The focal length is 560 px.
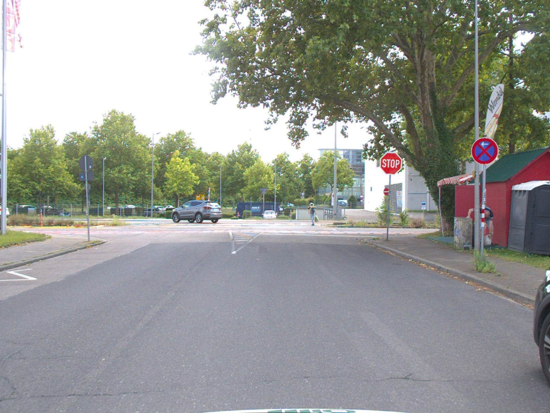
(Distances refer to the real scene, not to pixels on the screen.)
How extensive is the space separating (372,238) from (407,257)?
7.70 m

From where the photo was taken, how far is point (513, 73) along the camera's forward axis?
26352 millimetres

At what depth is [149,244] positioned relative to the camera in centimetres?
2063

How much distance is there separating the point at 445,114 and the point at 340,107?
519 cm

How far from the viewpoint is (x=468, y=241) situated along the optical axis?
57.4ft

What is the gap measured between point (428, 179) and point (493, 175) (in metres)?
5.51

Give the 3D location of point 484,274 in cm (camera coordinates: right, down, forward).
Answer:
(450, 139, 1187)

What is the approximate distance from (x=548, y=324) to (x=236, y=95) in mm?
25353

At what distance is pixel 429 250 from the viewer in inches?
702

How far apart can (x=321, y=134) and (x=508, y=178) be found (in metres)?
13.6

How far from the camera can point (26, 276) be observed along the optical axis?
12011 millimetres

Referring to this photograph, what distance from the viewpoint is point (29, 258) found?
15384mm

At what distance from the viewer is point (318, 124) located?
2838 cm

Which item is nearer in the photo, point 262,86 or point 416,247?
point 416,247

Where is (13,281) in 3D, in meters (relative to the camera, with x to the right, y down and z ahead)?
(-5.29, 1.45, 11.33)

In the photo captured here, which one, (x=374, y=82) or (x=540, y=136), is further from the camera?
(x=374, y=82)

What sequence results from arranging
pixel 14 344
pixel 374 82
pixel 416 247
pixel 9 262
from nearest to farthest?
pixel 14 344
pixel 9 262
pixel 416 247
pixel 374 82

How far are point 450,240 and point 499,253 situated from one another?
482 centimetres

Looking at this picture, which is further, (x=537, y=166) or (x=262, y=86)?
(x=262, y=86)

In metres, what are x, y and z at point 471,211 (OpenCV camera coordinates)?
(6.36, 0.15, 17.87)

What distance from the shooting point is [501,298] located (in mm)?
9679

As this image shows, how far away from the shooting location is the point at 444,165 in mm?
23670

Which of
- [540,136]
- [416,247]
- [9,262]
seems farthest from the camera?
[540,136]
